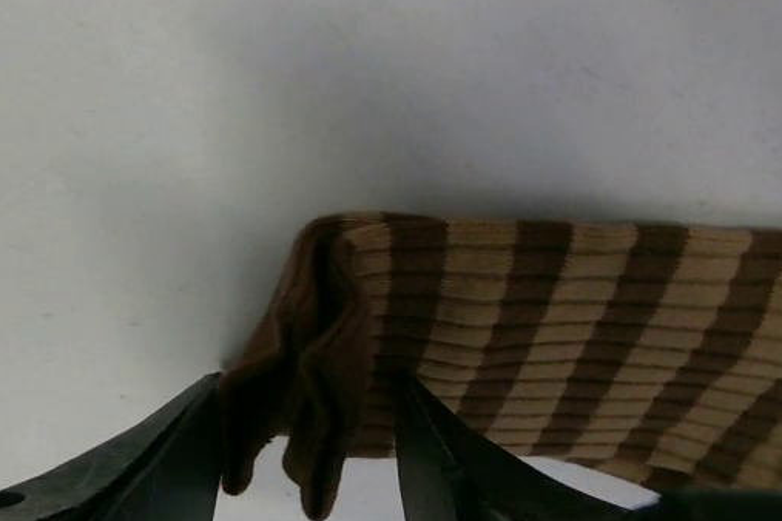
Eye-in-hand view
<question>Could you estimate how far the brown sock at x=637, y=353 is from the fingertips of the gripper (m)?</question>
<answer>About 0.078 metres.</answer>
